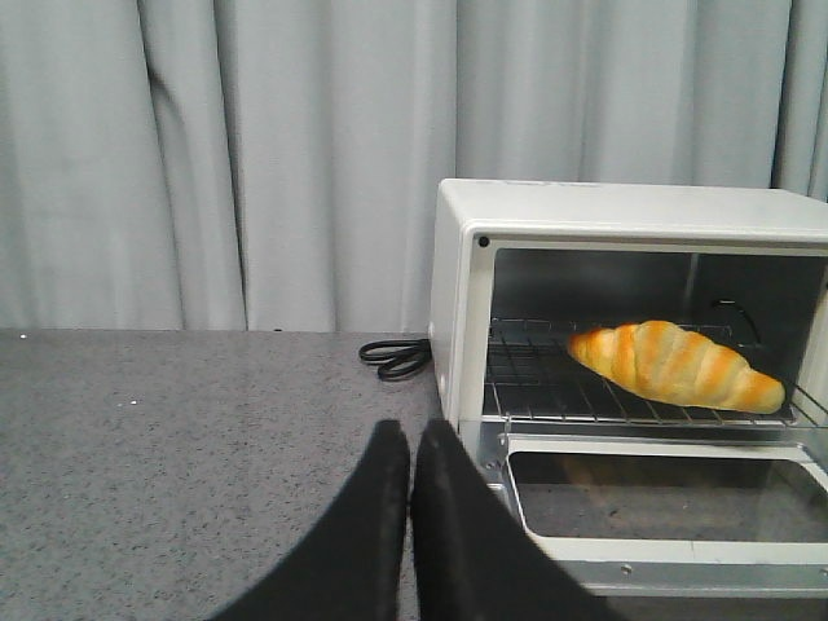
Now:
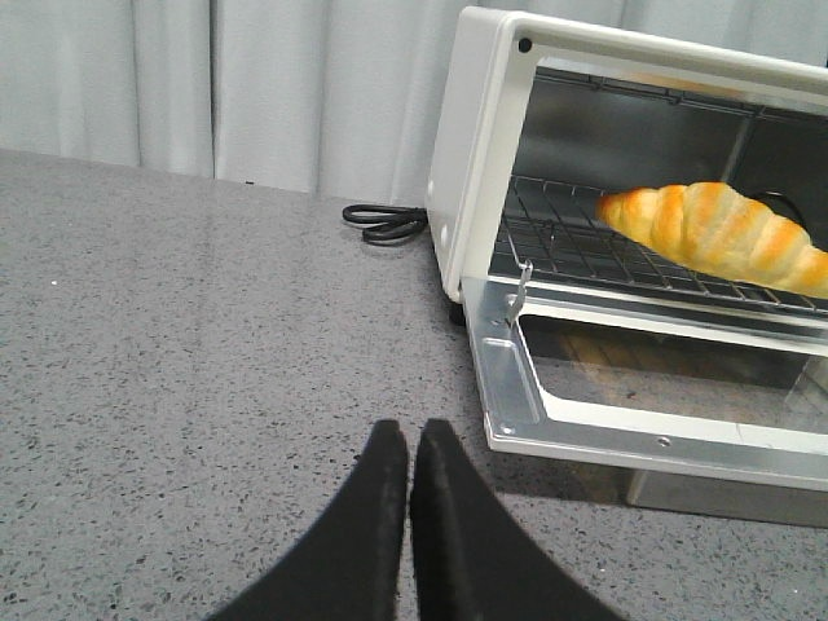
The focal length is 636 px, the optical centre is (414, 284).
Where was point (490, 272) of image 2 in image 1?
[484, 412]
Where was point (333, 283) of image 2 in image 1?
[355, 429]
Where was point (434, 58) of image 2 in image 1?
[423, 210]
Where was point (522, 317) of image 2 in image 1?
[511, 456]
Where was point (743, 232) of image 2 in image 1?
[685, 366]
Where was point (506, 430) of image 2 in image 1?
hidden
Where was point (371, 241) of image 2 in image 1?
[386, 378]
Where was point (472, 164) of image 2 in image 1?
[455, 333]
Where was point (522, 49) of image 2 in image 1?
[481, 245]
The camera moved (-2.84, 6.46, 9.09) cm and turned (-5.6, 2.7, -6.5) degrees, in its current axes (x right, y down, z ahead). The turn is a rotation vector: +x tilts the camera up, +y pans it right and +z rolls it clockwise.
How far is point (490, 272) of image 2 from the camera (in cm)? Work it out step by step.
Same point in image 1: (484, 412)
Lens distortion: small
Without the rotation = (484, 412) rotated by (5.6, -2.7, 6.5) degrees = (442, 353)
Parallax in y = 353 - 272 = 81 px
Pixels from centre = 353 - 284 = 69 px
Depth = (focal length * move down - pixels from centre * move ahead) / parallax = (636 * 6.46 - 69 * 9.09) / 81 = (4108.56 - 627.21) / 81 = 3481.35 / 81 = 43.0 cm
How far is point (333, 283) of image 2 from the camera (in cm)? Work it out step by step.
Same point in image 1: (355, 429)
Lens distortion: small
Without the rotation = (355, 429) rotated by (5.6, -2.7, 6.5) degrees = (313, 356)
Parallax in y = 356 - 283 = 73 px
Pixels from centre = 356 - 284 = 72 px
Depth = (focal length * move down - pixels from centre * move ahead) / parallax = (636 * 6.46 - 72 * 9.09) / 73 = (4108.56 - 654.48) / 73 = 3454.08 / 73 = 47.3 cm
